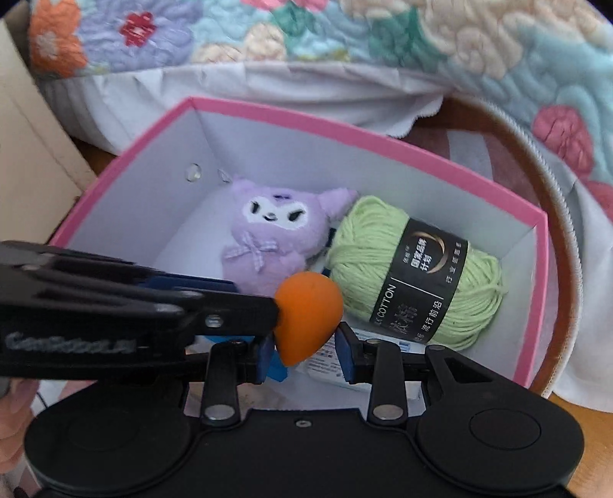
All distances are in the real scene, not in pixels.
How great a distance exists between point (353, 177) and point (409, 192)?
0.137ft

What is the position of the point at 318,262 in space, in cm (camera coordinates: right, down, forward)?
(1.1, -0.1, 21.0)

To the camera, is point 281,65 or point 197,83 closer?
point 281,65

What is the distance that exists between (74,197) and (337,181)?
0.376m

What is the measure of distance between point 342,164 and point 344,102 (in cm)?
10.1

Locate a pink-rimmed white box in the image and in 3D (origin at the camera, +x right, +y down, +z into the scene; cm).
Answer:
(344, 130), at (2.6, -8.4, 16.4)

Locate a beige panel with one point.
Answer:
(30, 153)

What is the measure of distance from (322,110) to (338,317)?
213 mm

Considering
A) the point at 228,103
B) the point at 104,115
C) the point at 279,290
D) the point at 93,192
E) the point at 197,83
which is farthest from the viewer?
the point at 104,115

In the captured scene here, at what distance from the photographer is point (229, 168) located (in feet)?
0.894

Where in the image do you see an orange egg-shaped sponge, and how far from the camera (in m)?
[308,317], 0.131 m

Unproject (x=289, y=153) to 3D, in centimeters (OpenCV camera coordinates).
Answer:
(-1.1, -8.5, 20.7)

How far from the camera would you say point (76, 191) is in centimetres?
30.8

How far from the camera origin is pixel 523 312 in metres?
0.117

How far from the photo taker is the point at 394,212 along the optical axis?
17.7 centimetres

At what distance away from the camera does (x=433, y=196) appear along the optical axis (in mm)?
165

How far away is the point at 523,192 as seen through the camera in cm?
14.7

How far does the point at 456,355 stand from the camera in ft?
0.266

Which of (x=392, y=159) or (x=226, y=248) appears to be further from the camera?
(x=226, y=248)

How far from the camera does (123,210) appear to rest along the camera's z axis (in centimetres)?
19.7
